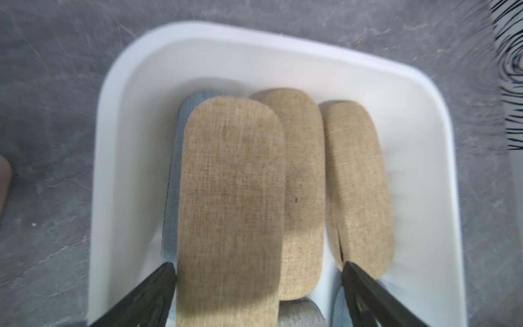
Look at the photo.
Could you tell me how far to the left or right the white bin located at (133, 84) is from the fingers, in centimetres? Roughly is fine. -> Just about 6 centimetres to the left.
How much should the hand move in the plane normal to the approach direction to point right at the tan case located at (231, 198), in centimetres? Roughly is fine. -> To center the tan case located at (231, 198) on the tool axis, the gripper moves 2 centimetres to the left and 3 centimetres up.
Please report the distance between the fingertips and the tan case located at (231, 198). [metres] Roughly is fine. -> The fingertips are 0.04 metres from the tan case located at (231, 198).
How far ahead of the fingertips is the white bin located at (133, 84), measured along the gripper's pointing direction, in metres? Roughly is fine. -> Around 0.03 metres forward.
